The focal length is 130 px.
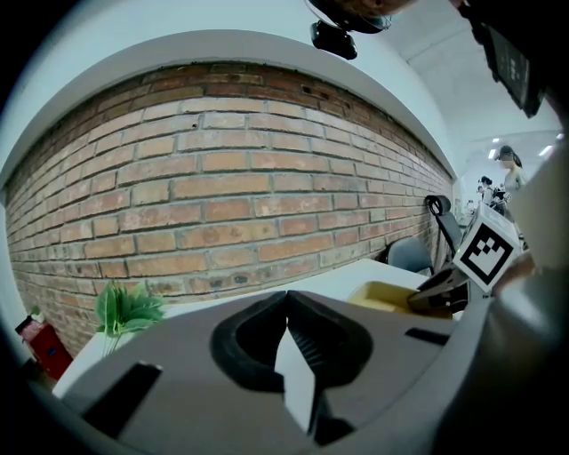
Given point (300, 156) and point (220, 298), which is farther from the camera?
point (300, 156)

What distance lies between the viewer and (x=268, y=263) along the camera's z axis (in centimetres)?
33.6

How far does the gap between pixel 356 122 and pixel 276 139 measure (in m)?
0.373

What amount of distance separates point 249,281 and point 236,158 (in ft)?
1.003

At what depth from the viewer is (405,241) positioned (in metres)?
0.498

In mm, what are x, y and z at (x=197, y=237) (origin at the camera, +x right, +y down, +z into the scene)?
(-200, 25, 274)

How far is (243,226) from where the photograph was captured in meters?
0.308

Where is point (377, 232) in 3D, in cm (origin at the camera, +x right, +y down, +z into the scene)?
(37.2, 2.2, 48.0)

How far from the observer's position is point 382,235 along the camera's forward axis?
1.629ft

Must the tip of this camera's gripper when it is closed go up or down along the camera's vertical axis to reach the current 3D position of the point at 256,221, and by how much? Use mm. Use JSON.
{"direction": "up", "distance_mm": 66}

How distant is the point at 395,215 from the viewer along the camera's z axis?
1.729 ft

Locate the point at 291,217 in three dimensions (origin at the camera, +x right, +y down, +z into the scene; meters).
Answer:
(0.015, -0.025, 0.348)

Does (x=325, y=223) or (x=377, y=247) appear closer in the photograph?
(x=325, y=223)

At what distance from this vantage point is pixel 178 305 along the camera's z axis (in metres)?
0.251

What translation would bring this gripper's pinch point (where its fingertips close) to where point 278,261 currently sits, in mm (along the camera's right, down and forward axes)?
(-25, 38, 235)

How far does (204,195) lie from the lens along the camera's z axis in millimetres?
274

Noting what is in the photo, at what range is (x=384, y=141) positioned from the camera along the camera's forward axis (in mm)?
483

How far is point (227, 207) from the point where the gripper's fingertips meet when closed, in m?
0.252

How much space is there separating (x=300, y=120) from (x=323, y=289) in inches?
18.93

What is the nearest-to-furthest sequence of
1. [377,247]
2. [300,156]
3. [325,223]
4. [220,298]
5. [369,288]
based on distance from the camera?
[369,288], [220,298], [300,156], [325,223], [377,247]

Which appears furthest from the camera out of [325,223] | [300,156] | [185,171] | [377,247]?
[377,247]

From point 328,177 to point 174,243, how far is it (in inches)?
17.56

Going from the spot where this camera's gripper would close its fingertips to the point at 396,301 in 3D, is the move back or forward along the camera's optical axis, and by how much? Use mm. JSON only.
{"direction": "forward", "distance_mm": 81}

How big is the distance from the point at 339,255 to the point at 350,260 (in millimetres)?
63

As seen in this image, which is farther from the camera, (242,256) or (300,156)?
(300,156)

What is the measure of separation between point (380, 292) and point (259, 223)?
0.307 meters

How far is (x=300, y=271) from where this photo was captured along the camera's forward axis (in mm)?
369
